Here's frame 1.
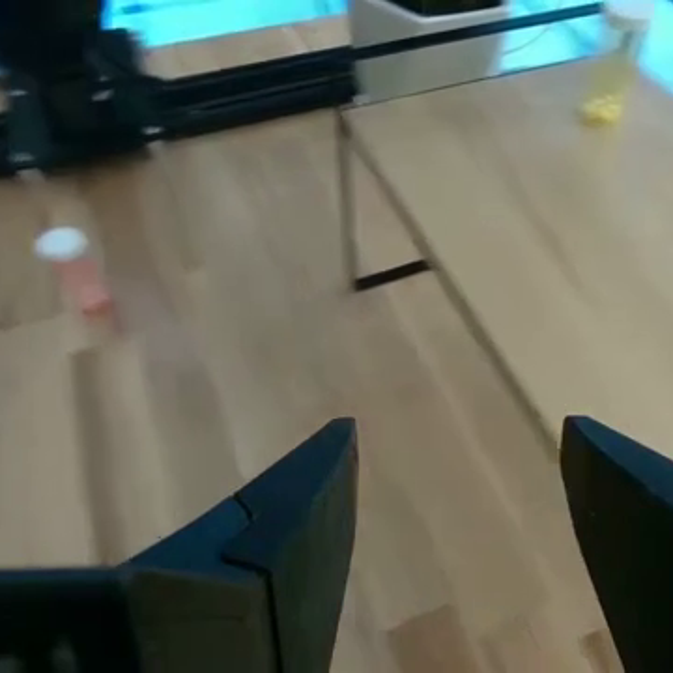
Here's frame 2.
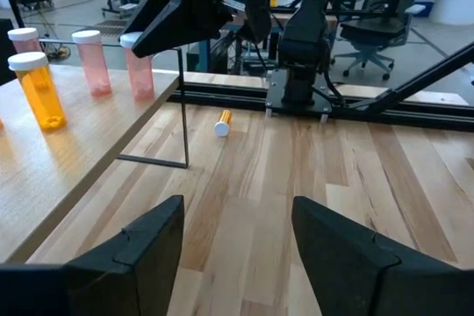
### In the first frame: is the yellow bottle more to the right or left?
Right

